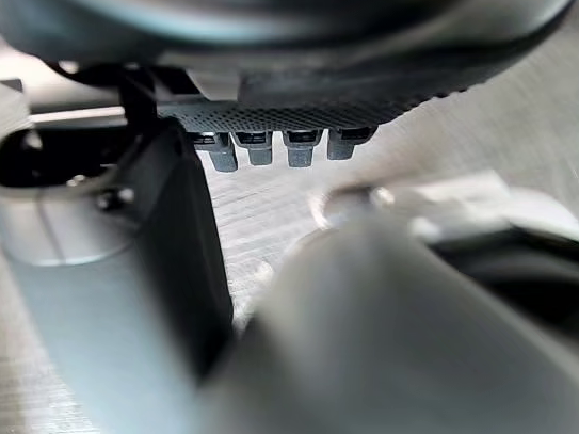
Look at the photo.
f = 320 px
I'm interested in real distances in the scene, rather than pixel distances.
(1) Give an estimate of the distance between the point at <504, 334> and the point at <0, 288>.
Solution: about 41.8 inches
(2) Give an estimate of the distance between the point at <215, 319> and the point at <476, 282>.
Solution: about 3.3 inches
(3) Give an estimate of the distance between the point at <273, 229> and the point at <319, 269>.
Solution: about 21.1 inches
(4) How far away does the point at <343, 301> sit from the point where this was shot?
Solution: about 3.3 inches
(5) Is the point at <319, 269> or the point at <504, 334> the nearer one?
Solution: the point at <504, 334>
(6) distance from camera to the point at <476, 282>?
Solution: about 4.1 inches
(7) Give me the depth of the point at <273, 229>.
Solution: about 24.9 inches
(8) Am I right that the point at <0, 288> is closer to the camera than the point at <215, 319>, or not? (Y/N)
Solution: N
